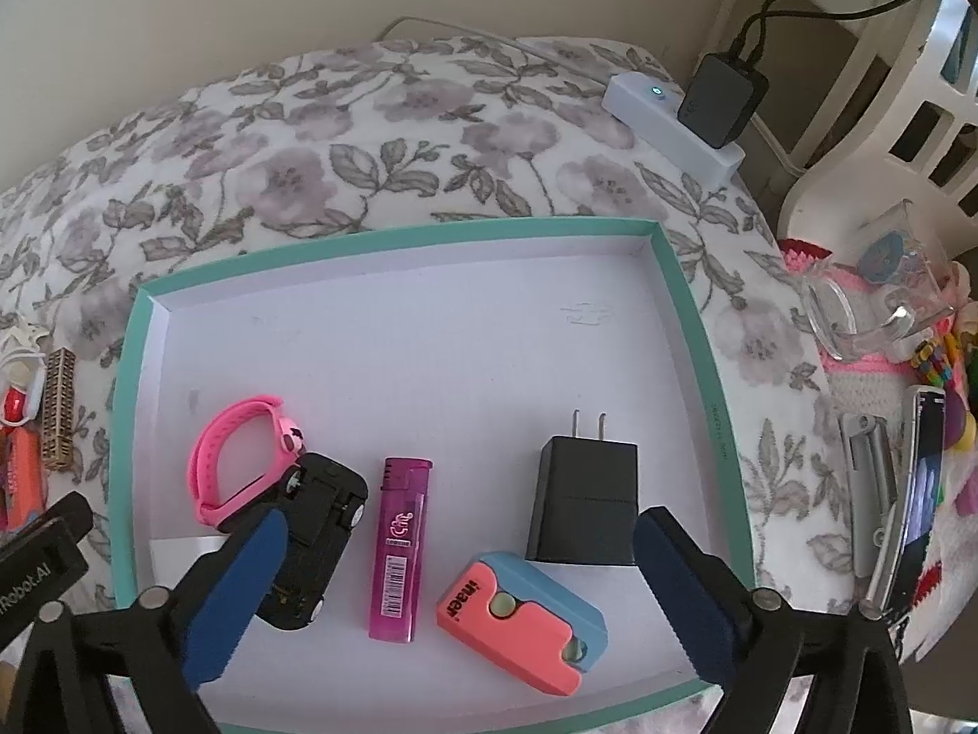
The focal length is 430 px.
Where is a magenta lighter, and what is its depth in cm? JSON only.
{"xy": [397, 575], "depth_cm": 16.1}
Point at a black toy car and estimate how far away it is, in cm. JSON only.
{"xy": [323, 497], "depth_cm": 15.7}
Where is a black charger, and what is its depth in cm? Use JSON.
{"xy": [585, 503], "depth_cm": 15.4}
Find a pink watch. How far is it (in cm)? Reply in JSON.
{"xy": [212, 509], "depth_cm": 16.5}
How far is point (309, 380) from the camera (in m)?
0.200
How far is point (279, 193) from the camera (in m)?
0.244
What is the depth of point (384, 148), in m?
0.254
